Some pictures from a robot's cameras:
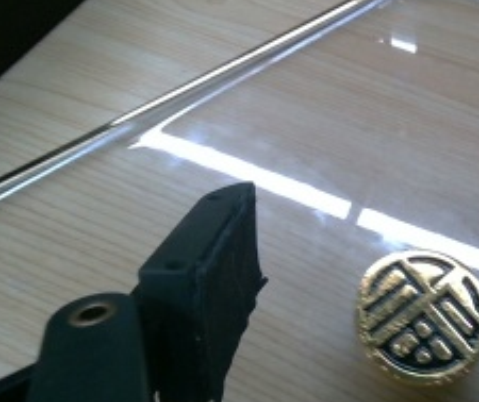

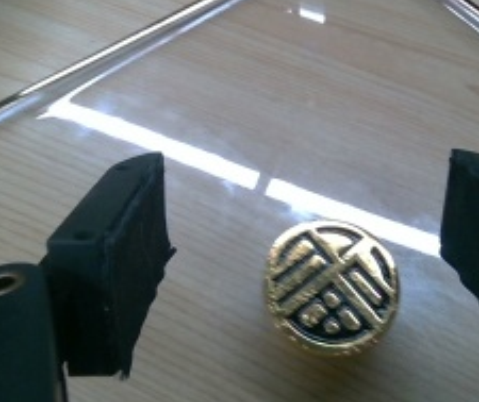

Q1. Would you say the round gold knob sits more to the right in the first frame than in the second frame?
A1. yes

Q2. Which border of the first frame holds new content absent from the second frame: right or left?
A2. left

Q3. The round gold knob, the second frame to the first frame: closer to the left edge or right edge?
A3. right edge

